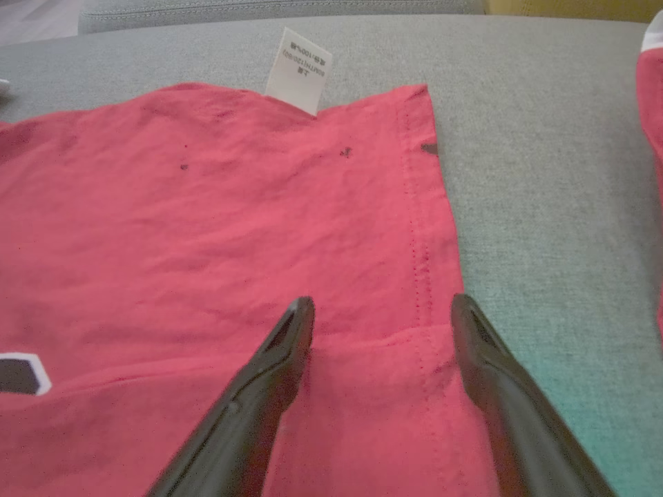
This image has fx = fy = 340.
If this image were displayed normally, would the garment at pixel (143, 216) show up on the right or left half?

left

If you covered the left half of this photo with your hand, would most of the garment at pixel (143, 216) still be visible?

no

